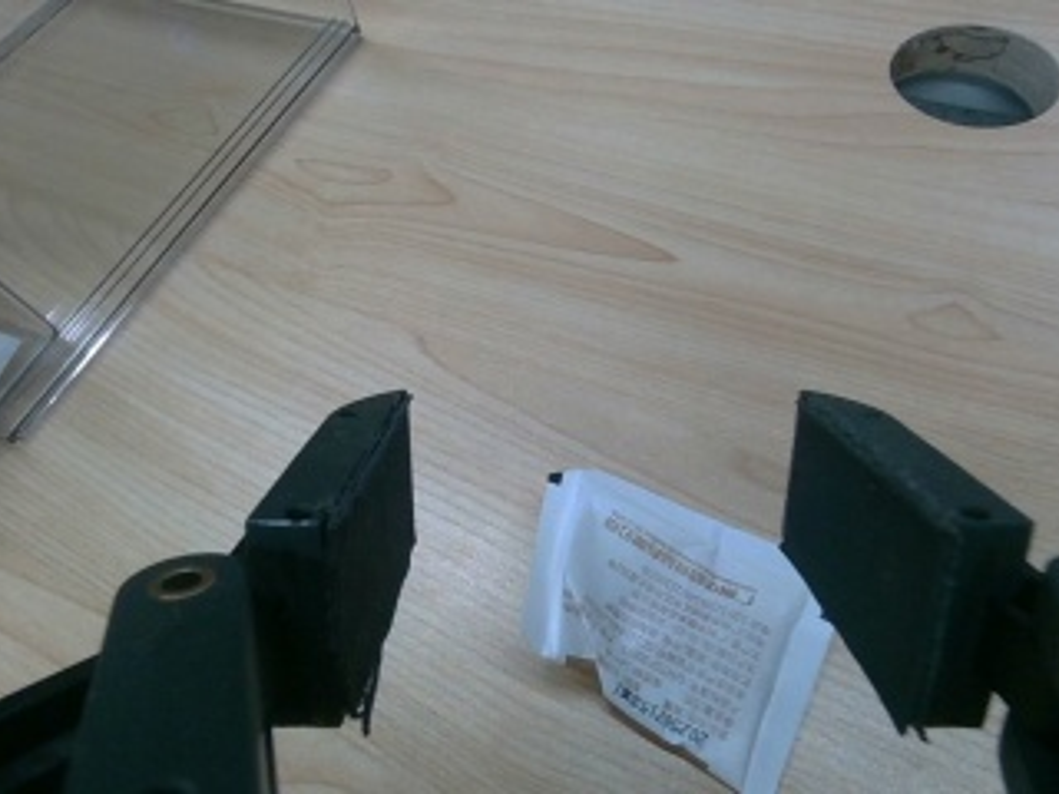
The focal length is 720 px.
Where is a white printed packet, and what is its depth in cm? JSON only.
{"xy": [670, 623], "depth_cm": 14.9}
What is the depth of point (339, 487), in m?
0.074
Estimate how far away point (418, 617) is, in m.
0.162
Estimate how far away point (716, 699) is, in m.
0.142
